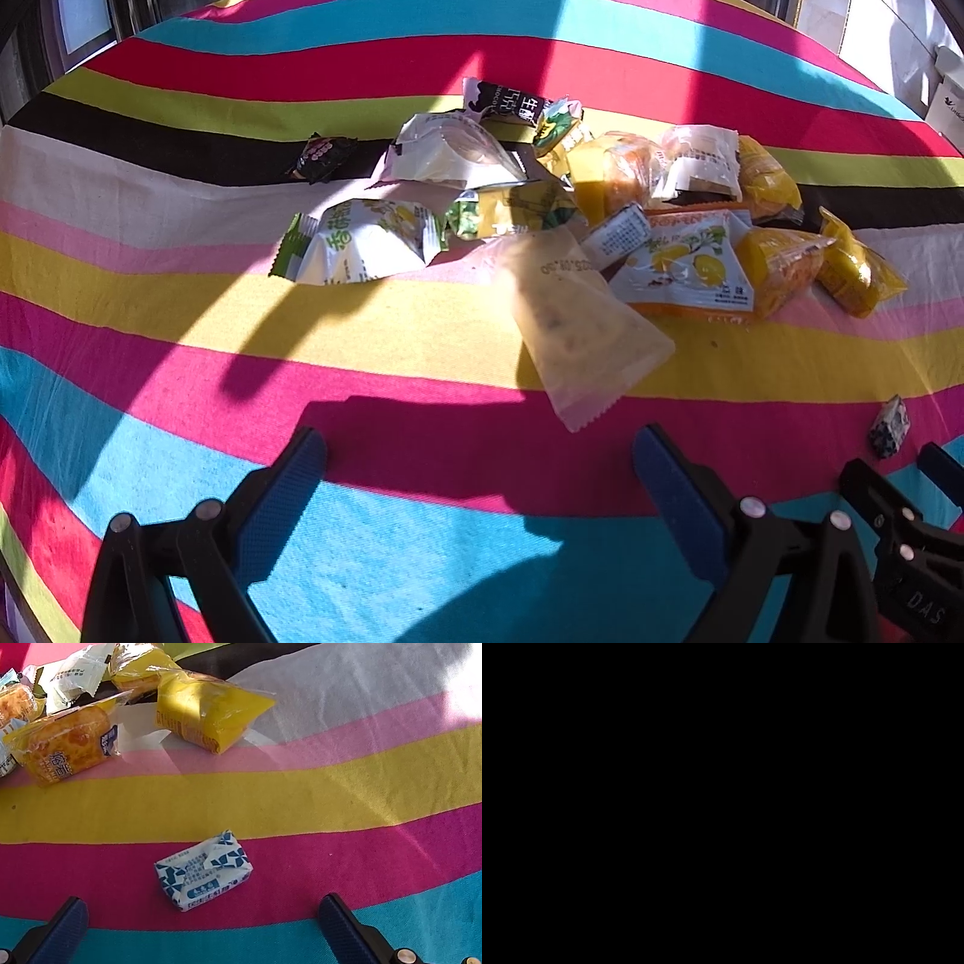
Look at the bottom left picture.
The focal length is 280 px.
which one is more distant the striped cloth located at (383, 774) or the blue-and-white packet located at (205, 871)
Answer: the striped cloth
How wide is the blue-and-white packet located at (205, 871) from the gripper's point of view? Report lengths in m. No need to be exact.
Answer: approx. 0.02 m
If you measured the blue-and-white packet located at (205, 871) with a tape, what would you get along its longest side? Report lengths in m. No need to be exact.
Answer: approx. 0.04 m
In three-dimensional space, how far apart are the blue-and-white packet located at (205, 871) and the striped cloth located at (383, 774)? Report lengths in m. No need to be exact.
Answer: approx. 0.12 m
